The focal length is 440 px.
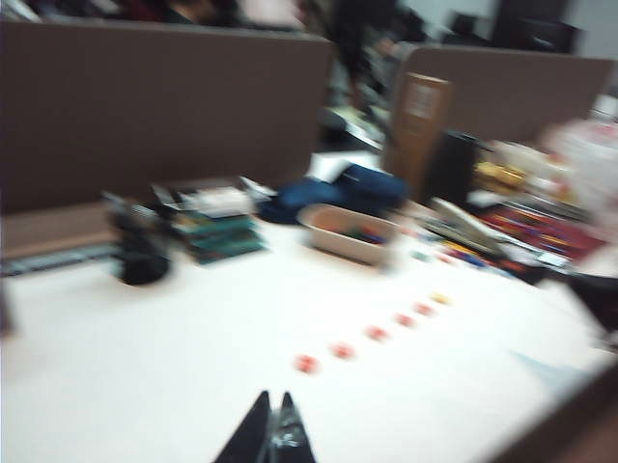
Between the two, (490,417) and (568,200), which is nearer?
(490,417)

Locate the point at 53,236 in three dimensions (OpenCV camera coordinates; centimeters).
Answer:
(-44.2, 0.7, 73.9)

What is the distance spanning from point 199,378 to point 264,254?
297mm

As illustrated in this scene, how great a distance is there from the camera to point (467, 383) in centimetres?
55.6

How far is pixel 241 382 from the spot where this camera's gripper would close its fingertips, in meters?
0.450

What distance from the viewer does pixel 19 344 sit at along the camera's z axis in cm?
52.7

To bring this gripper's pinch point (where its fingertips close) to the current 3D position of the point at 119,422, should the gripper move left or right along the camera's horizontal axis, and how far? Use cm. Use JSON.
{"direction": "left", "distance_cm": 19.3}

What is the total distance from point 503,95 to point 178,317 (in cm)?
109.7

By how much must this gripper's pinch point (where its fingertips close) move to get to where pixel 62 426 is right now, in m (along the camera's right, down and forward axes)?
(-0.246, 0.157, 0.345)

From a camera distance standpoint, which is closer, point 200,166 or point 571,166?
point 200,166

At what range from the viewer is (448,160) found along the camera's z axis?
1.014m

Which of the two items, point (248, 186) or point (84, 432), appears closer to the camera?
point (84, 432)

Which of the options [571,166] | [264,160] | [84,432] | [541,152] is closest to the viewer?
[84,432]

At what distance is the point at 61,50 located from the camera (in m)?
0.649

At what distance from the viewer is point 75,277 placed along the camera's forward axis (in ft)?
2.155

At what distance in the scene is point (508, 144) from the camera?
4.535 ft

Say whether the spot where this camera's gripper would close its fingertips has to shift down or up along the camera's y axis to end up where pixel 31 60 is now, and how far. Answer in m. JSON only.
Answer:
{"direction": "up", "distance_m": 0.288}

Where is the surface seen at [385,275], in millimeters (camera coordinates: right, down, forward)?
(119, 74, 762)

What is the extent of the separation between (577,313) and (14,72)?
941 millimetres

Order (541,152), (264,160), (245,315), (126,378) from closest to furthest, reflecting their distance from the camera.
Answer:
1. (126,378)
2. (245,315)
3. (264,160)
4. (541,152)

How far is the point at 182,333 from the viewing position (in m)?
0.576

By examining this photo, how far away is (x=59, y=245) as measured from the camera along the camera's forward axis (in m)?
0.729

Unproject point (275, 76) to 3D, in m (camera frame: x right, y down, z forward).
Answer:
(-0.082, -0.309, 0.869)

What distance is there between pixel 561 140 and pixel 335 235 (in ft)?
2.841

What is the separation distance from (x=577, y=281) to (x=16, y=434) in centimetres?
61.5

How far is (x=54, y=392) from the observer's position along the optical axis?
47.5 cm

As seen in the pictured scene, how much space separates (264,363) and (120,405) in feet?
0.539
